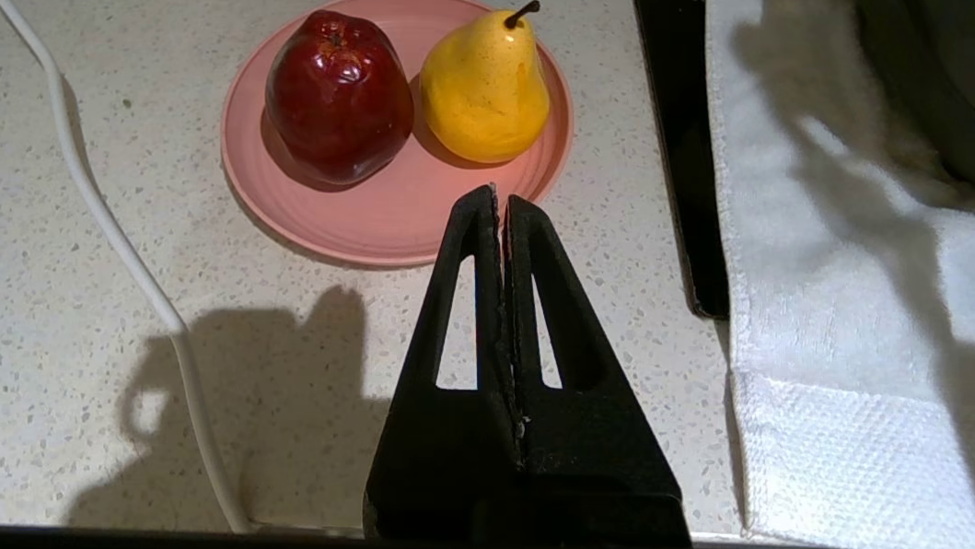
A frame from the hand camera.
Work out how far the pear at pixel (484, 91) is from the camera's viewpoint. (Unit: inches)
11.3 in
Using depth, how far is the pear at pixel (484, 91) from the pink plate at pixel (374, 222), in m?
0.087 m
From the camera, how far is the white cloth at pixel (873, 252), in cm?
30.8 cm
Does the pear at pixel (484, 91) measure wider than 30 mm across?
Yes
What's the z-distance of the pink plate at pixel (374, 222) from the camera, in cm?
31.5 cm
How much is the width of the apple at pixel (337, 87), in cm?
6.5 cm
